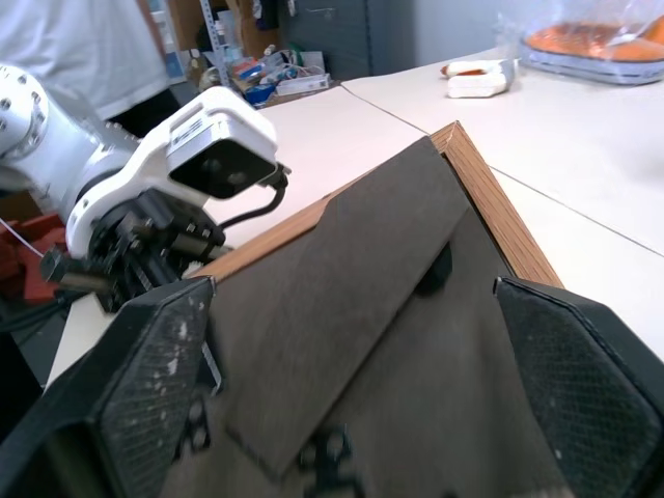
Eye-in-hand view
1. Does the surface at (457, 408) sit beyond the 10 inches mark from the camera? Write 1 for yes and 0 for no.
0
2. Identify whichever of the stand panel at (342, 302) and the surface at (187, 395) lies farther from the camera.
stand panel at (342, 302)
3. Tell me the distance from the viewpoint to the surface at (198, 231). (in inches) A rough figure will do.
8
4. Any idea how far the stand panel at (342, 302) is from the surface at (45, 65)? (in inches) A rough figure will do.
39
